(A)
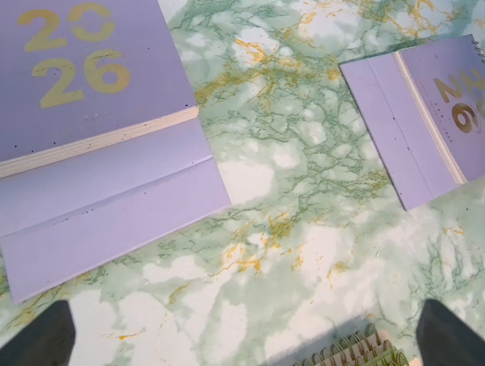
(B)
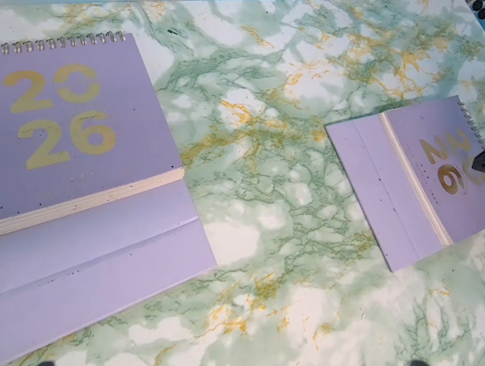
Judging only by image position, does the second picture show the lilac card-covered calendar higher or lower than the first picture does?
Lower.
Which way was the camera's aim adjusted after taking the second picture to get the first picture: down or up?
Down.
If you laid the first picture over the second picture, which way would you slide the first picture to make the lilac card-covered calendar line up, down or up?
Down.
